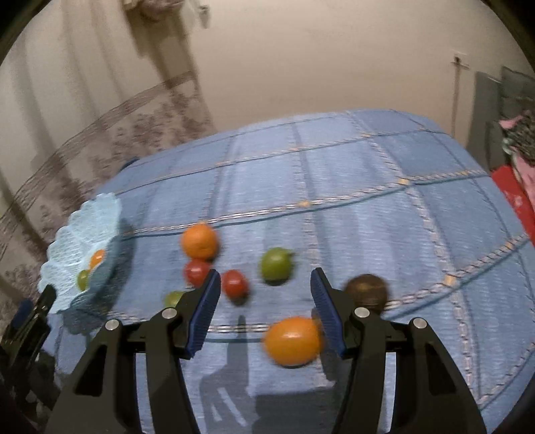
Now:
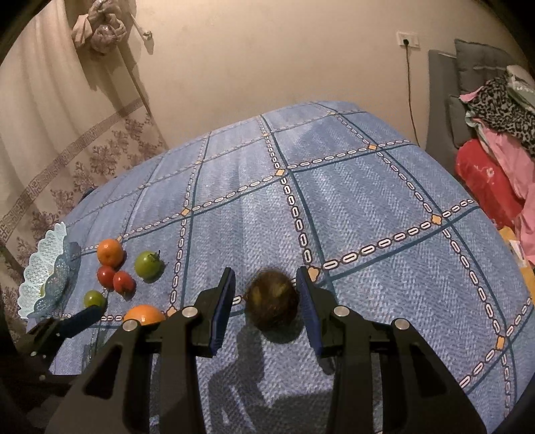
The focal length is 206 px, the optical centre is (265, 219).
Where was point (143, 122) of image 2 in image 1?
[190, 96]
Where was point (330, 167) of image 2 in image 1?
[440, 186]
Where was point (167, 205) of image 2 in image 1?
[272, 191]
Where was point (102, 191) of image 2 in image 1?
[151, 163]
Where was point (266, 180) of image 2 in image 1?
[392, 187]
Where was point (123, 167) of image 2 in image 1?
[168, 140]
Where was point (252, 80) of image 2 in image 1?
[311, 72]
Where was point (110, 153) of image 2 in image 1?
[156, 123]
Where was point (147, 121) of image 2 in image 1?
[195, 96]
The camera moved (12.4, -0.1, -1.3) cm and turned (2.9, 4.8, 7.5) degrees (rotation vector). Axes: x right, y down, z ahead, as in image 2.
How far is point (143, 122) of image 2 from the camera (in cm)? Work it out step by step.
Same point in image 1: (190, 96)
Lens distortion: too large to triangulate
Depth ≈ 87.7 cm
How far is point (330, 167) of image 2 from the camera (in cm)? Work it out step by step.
Same point in image 1: (440, 186)
Lens distortion: too large to triangulate
Depth ≈ 21.9 cm
